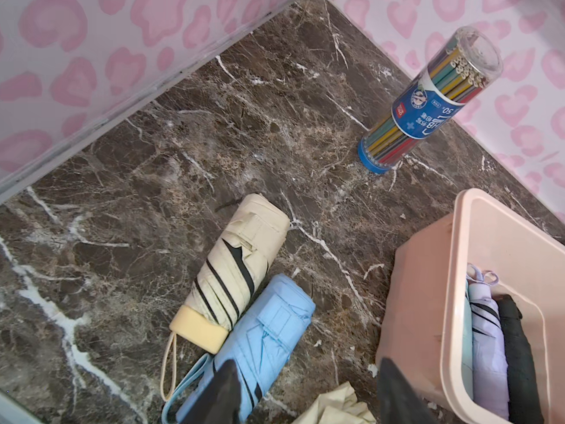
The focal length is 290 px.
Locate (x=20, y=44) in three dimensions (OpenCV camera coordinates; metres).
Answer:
(-0.232, -0.141, 0.280)

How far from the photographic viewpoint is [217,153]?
1.282 feet

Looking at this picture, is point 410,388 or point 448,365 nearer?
point 410,388

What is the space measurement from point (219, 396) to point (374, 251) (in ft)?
1.203

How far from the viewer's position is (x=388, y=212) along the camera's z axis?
0.443 meters

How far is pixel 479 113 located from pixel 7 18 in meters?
0.715

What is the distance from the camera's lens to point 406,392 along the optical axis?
75 millimetres

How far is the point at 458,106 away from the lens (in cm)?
32.0

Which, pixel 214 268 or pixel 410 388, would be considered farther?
pixel 214 268

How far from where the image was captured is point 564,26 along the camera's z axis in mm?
422

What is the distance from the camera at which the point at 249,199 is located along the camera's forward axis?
34.1 centimetres

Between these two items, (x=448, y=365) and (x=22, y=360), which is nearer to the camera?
(x=448, y=365)

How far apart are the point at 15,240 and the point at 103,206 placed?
74mm

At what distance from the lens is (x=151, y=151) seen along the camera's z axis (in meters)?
0.366

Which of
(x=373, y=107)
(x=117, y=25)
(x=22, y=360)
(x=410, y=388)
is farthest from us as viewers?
(x=373, y=107)

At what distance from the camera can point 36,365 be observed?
0.271 m

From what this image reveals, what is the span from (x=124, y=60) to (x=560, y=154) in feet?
2.537

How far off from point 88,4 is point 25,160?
0.556ft

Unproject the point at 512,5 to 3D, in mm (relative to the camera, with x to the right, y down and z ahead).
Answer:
(381, -320, 444)

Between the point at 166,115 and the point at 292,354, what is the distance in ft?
1.043

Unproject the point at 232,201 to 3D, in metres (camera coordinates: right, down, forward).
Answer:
(-0.061, -0.013, 0.374)

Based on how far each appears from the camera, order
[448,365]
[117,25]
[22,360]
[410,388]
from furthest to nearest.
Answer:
[117,25] > [22,360] > [448,365] > [410,388]

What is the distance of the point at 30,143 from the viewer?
0.340 meters
